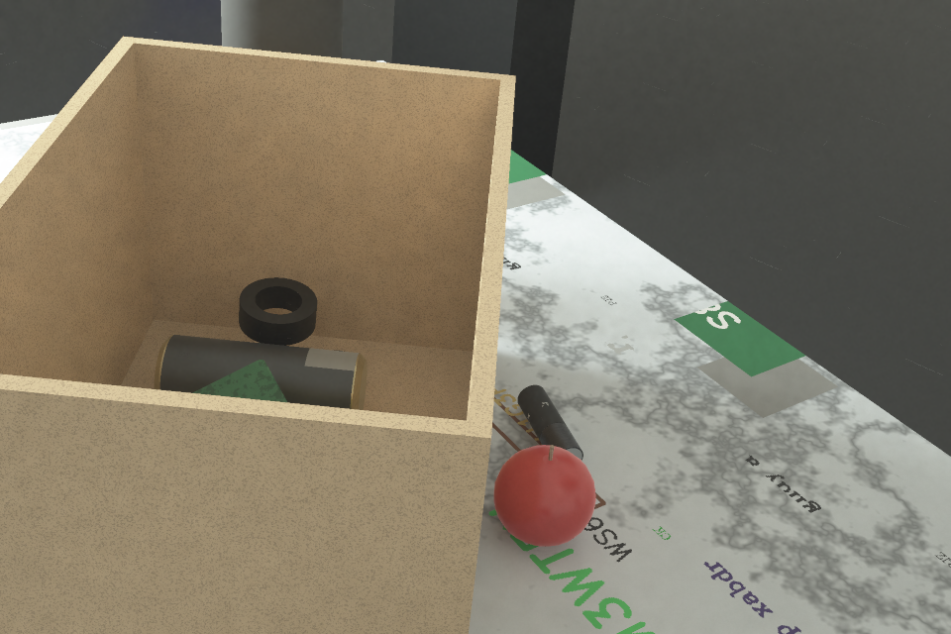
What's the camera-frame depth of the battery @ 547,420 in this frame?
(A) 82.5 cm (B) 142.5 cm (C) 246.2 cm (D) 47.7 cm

(A) 82.5 cm

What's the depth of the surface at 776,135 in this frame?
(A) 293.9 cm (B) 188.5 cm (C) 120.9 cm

(A) 293.9 cm

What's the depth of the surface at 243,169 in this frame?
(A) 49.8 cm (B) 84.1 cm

(B) 84.1 cm

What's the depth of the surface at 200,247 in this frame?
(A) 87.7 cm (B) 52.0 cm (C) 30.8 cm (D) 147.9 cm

(A) 87.7 cm

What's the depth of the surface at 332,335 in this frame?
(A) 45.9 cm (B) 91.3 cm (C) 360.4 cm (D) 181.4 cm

(B) 91.3 cm

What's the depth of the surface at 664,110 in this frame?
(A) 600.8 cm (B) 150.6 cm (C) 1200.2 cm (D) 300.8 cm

(D) 300.8 cm

